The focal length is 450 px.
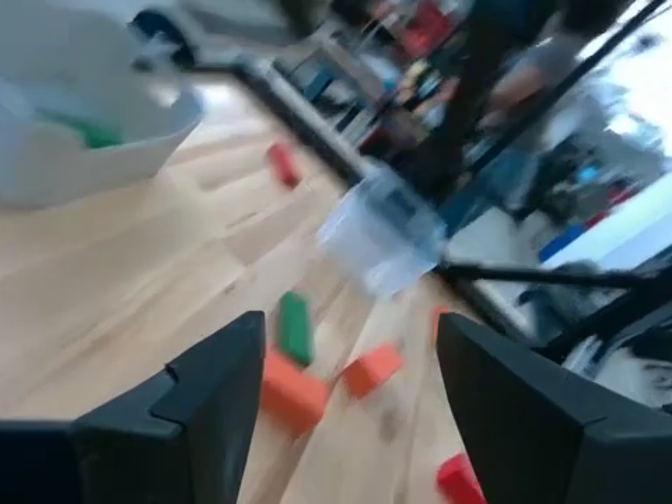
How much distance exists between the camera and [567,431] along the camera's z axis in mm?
64

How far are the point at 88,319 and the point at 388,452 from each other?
0.268m

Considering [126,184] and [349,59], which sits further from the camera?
[349,59]

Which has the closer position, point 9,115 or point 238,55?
point 9,115

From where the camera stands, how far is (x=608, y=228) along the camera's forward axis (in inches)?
149.09

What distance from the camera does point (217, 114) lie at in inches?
24.48

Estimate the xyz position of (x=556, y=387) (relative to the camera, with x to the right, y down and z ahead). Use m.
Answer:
(0.034, 0.021, 0.071)

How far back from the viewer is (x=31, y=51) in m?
0.371

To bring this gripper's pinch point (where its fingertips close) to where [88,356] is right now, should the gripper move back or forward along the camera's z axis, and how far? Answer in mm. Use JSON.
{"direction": "forward", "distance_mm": 160}

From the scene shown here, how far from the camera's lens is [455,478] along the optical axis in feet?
1.329

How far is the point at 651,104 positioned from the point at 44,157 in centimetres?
460.3

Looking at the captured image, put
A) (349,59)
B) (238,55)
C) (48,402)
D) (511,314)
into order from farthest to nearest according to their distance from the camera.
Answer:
1. (349,59)
2. (511,314)
3. (238,55)
4. (48,402)

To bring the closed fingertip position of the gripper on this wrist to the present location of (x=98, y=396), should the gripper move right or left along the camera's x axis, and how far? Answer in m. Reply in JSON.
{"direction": "left", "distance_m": 0.145}

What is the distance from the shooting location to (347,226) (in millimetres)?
552

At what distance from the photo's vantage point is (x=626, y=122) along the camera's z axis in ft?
12.351

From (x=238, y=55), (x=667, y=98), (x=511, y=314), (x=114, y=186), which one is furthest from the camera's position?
(x=667, y=98)

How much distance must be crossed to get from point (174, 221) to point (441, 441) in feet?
1.121

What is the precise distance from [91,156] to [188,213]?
0.427ft

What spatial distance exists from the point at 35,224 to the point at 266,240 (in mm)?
230

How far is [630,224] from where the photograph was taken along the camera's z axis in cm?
371.0

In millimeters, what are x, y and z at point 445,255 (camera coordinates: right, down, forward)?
(188, 6, 790)

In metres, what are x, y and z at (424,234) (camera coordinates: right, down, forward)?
(0.143, -0.028, 0.740)

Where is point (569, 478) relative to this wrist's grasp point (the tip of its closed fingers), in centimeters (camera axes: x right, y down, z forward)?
(2.7, 1.2, -4.6)

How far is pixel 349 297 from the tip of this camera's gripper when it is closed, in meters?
0.424

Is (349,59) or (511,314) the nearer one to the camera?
(511,314)

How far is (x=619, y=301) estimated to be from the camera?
0.728 meters
